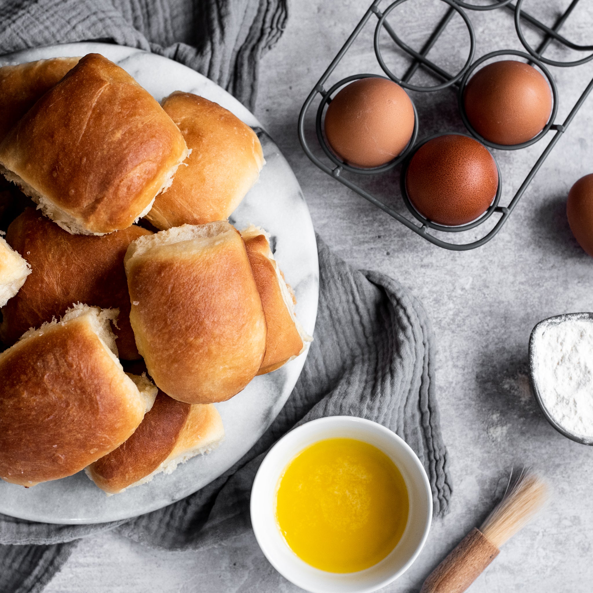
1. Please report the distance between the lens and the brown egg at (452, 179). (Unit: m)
0.395 meters.
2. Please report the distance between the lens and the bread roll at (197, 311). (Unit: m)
0.348 meters.
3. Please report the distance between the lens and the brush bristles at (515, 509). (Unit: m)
0.440 meters.
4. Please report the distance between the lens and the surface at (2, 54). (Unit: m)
0.403 meters.
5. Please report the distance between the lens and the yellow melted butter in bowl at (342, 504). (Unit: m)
0.408 meters.
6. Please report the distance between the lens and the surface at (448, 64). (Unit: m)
0.447 meters.
